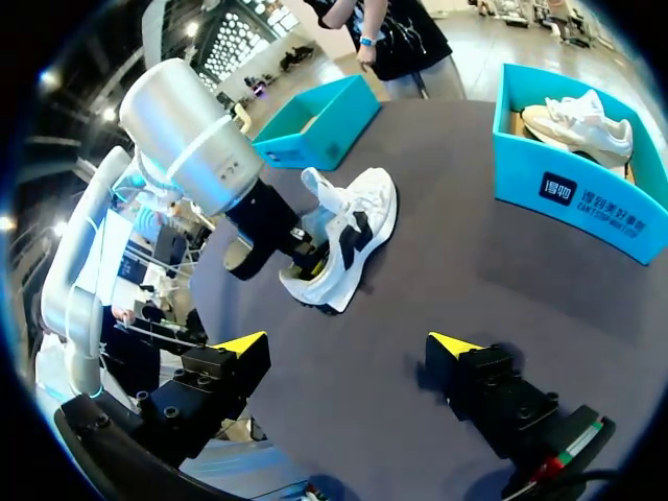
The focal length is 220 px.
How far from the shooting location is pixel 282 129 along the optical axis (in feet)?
2.434

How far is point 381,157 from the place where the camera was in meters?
0.491

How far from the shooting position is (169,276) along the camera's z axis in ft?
7.452

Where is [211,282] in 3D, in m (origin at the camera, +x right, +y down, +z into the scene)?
(-0.517, 0.096, 0.707)

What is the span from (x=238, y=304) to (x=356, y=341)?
0.388m

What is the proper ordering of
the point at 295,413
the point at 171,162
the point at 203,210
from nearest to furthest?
the point at 171,162, the point at 203,210, the point at 295,413

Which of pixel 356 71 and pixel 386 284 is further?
pixel 356 71

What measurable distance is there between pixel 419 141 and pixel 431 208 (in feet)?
0.665

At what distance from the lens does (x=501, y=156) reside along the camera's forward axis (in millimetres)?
222

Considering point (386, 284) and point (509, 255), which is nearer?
point (509, 255)

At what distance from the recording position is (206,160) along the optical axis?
162mm

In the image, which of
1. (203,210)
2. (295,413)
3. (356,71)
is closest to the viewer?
(203,210)

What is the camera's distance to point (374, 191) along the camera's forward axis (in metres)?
0.365

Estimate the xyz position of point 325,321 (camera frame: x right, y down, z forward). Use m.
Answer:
(-0.044, 0.121, 0.393)

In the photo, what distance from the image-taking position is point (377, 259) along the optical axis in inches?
15.33

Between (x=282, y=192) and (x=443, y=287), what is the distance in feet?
1.830

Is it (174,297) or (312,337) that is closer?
(312,337)

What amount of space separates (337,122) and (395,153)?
7.18 inches

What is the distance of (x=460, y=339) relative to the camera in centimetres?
26.6

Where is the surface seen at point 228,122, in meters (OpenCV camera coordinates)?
(-0.123, -0.137, 0.168)

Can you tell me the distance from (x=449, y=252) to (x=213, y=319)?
706 millimetres

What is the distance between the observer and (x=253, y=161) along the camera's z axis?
0.665 feet

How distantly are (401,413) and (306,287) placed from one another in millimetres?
244
